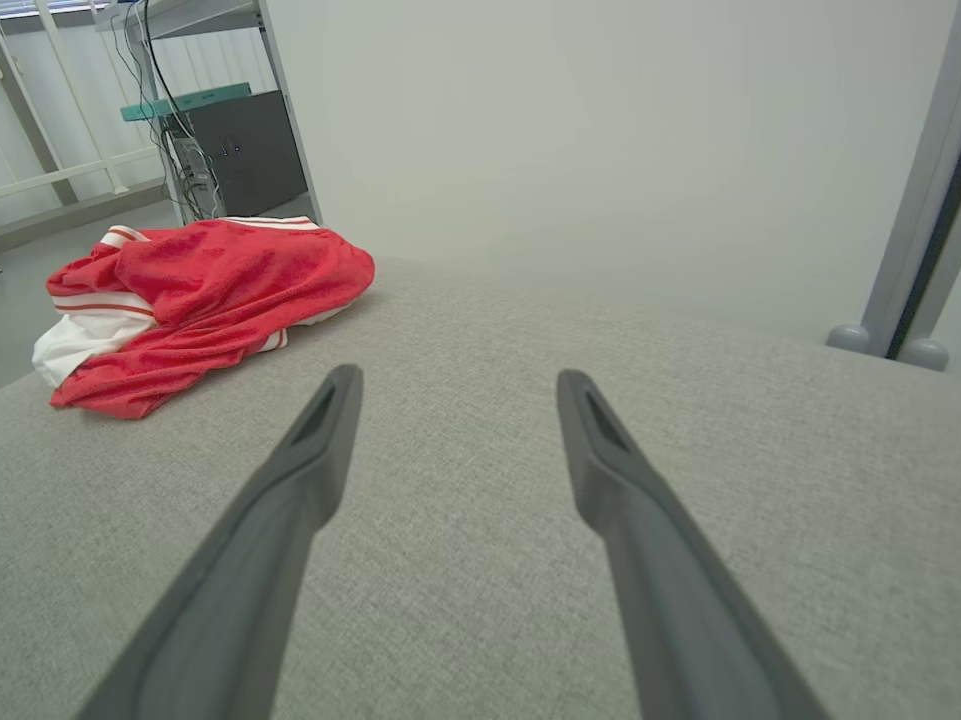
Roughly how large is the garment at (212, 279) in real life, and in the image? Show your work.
Actual span ≈ 23.2 cm
Edges: (36, 366), (318, 227)
Span in the image = √((318 - 36)² + (366 - 227)²) = 314 px
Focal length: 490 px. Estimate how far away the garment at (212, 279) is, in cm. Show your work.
Distance from the camera = focal length · actual span / span in the image = 490 · 23.2 / 314 = 36.2 cm
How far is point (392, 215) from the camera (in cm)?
94.9
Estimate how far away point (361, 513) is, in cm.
23.0
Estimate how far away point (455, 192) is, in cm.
81.7
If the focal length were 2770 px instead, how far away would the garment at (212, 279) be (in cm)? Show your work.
Distance from the camera = focal length · actual span / span in the image = 2770 · 23.2 / 314 = 204.7 cm
